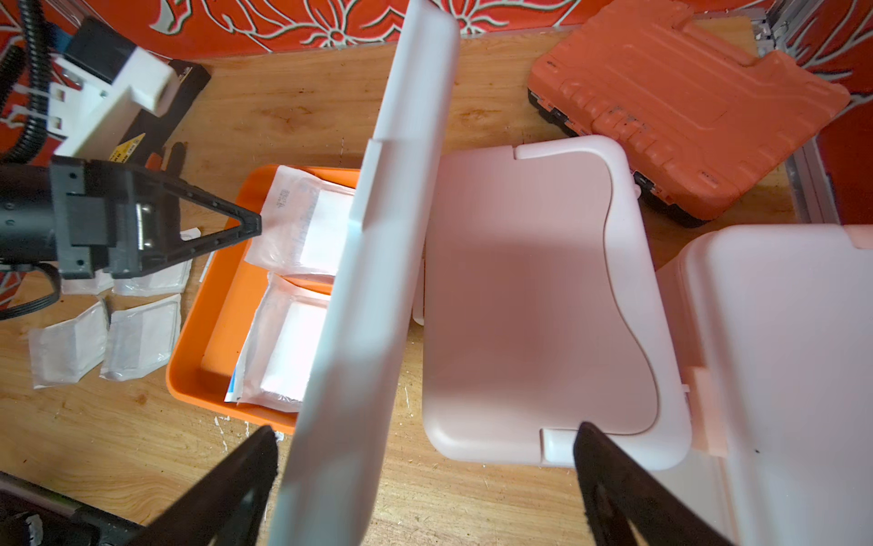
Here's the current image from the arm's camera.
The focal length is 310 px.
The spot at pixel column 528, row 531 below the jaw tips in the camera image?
Yes.

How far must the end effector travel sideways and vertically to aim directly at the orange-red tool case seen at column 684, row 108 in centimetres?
Right 27.7 cm; up 8.3 cm.

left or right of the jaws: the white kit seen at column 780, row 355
Right.

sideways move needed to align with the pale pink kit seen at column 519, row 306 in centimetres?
Right 5.9 cm.

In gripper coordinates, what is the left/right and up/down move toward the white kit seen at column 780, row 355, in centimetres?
Right 19.0 cm; down 2.6 cm.

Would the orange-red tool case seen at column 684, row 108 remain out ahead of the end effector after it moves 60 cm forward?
No.

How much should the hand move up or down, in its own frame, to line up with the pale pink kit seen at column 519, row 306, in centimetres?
Down 2.4 cm.

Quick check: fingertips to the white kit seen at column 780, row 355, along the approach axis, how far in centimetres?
Approx. 6.7 cm.

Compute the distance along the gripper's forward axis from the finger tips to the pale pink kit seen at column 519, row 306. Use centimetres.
Approx. 10.7 cm.

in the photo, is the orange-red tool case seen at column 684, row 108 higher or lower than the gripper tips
Higher.

